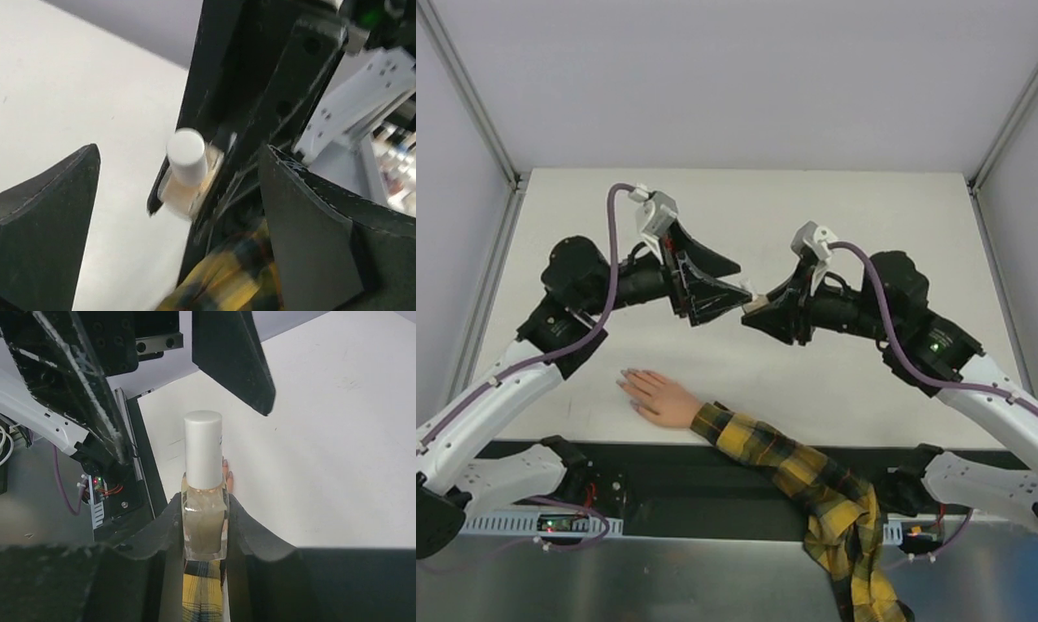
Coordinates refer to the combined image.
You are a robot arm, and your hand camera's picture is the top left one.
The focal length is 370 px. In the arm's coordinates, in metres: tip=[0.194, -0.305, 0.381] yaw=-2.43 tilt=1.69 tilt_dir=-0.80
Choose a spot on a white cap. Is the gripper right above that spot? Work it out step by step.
White cap: at (185, 151)
Going straight down, the gripper lands at: (177, 152)
Offset right in the image ≈ 0.002 m
Offset up in the image ≈ -0.001 m
Image right, in the arm's axes = (cos(yaw), sin(yaw)) = (cos(-2.43), sin(-2.43)) = (-0.757, -0.653)
Image up, in the arm's axes = (-sin(yaw), cos(yaw)) = (0.653, -0.757)
Move = offset right × image right + offset up × image up = 0.002 × (-0.757, -0.653) + (-0.001) × (0.653, -0.757) = (-0.002, -0.001) m
New position = tip + move = (0.194, -0.305) + (-0.002, -0.001) = (0.192, -0.306) m
Length of the move = √((-0.002)² + (-0.001)²) = 0.002 m
Lined up (within 0.02 m)? 0.002 < 0.02, so yes
